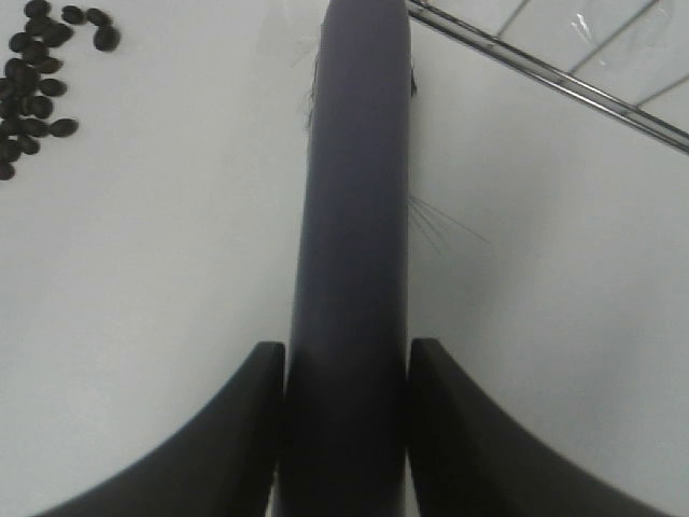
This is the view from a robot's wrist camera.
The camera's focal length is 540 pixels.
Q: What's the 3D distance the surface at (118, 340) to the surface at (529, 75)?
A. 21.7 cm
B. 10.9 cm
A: A.
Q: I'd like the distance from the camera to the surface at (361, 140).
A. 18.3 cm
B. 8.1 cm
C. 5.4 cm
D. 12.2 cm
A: D.
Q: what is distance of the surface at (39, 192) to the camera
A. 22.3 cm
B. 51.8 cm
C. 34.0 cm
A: A.
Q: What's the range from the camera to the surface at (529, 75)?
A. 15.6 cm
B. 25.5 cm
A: B.
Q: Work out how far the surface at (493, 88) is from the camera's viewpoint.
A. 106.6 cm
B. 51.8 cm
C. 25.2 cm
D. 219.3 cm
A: C.
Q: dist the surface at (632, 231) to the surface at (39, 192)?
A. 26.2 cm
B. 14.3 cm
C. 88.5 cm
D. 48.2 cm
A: A.
